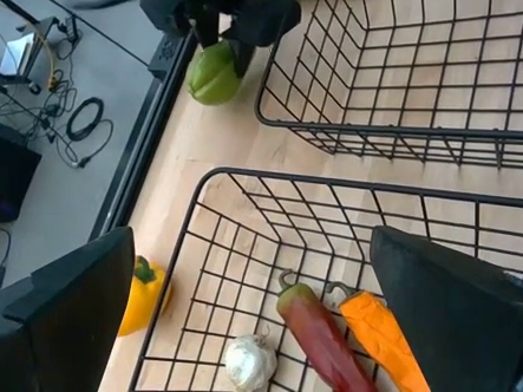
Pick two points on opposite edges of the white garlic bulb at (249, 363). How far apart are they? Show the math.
Physical size ~ 4.5 cm
Endpoints: (224, 363), (276, 363)
Size in the image = 276 - 224 = 52 px
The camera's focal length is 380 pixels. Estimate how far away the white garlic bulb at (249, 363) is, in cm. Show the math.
Distance from the camera = focal length * physical size / size in the image = 380 * 4.5 / 52 = 32.9 cm
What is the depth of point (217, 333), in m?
0.396
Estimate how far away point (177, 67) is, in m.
0.576
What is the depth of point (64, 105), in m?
2.637
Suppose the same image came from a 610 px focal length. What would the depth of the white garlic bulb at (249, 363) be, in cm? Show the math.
Distance from the camera = focal length * physical size / size in the image = 610 * 4.5 / 52 = 52.8 cm
